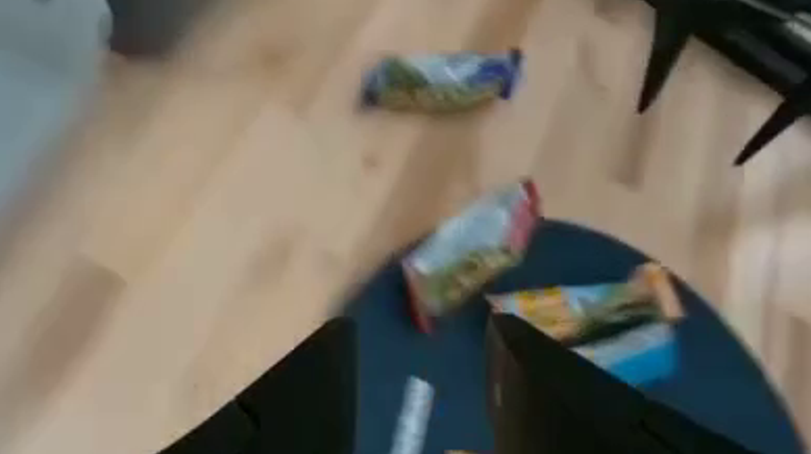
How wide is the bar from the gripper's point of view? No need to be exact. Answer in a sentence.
To fit around the bar, the fingers should spread 5 cm.
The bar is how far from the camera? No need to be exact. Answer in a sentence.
The z-distance from the camera to the bar is 40 cm.
